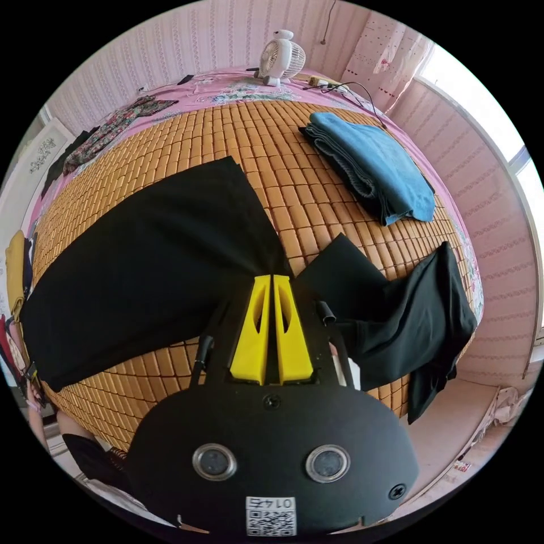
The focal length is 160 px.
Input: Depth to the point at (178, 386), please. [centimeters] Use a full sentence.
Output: In camera coordinates, the point at (178, 386) has a depth of 14.6 centimeters.
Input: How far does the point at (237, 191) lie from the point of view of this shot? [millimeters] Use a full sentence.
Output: Seen from the camera, the point at (237, 191) lies at a depth of 199 millimeters.
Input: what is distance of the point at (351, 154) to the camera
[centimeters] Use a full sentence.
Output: The camera sees the point at (351, 154) at a depth of 18.8 centimeters.
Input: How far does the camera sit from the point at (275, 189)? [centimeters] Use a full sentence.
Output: From where the picture was taken, the point at (275, 189) is about 21.0 centimeters away.
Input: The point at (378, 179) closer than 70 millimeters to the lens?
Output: No.
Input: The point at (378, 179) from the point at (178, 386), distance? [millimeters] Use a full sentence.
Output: The point at (378, 179) and the point at (178, 386) sit about 381 millimeters from each other.
